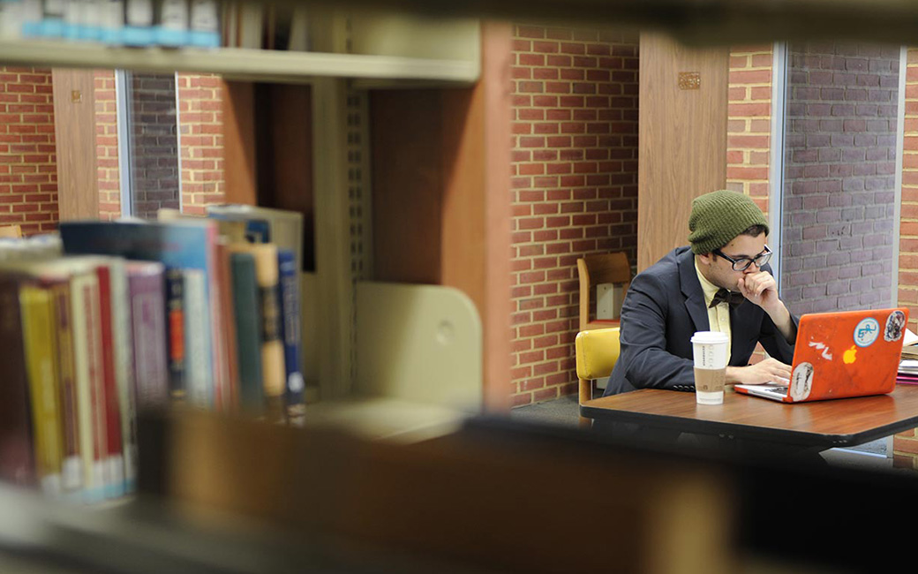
Query: I'm trying to figure out if the green book located at 248,331 or the white coffee cup is closer to the camera. Which?
A. the white coffee cup B. the green book
Result: B
Query: How far into the scene is the white book located at 123,369, counting from the camera?
A. 1.77 metres B. 0.61 metres C. 1.04 metres
Result: A
Query: Distance between the white coffee cup located at 710,366 and the green book located at 248,331 please
A. 0.89 metres B. 1.88 metres C. 0.42 metres
Result: B
Query: Bigger object, the book located at 109,384 or the green book located at 248,331? answer pls
A. the green book B. the book
Result: B
Query: How much length does the white coffee cup have?
A. 0.16 metres B. 0.28 metres C. 0.49 metres
Result: A
Query: What's the biggest dimension of the white book located at 123,369?
A. 0.18 metres B. 0.25 metres
Result: B
Query: What's the spatial distance between the blue book located at 176,256 and the orange laptop located at 842,357?
A. 3.80 metres B. 2.13 metres
Result: B
Query: the depth at the orange laptop?
A. 6.42 metres B. 3.60 metres C. 20.46 metres D. 11.46 metres
Result: B
